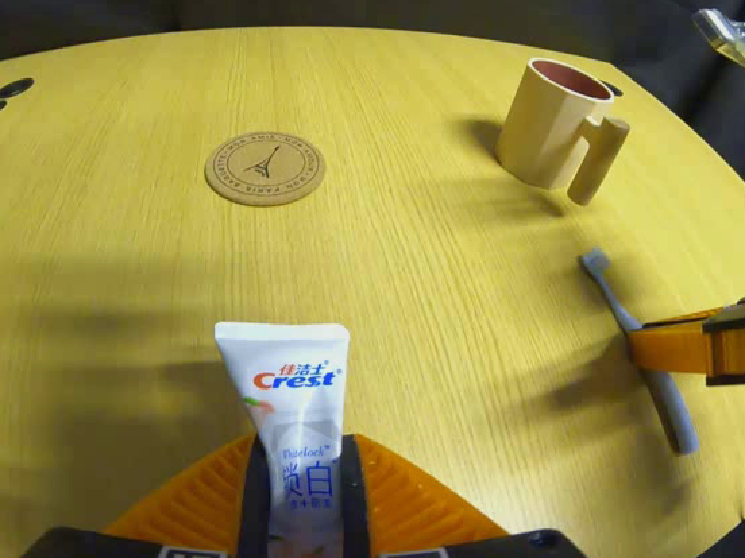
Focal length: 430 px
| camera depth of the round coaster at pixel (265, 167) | 12.6 inches. |
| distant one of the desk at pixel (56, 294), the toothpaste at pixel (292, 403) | The desk. |
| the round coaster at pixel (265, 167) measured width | 3.6 inches. |
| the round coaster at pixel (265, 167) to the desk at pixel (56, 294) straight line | 7.2 inches. |
